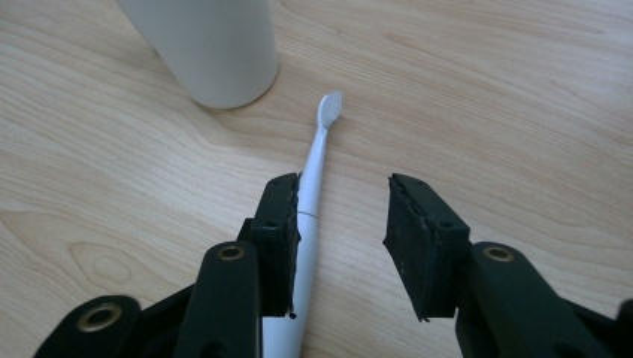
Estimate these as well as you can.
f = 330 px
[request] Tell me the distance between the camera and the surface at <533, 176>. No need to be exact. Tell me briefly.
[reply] About 0.19 meters.
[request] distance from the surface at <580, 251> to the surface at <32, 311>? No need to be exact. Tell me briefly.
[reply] Roughly 0.30 meters.
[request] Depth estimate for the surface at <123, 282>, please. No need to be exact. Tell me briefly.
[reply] Depth: 0.18 meters.
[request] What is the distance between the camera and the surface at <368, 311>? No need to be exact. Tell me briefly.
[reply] About 0.17 meters from the camera.
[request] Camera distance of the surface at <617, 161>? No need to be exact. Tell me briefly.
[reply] 0.19 meters or so.
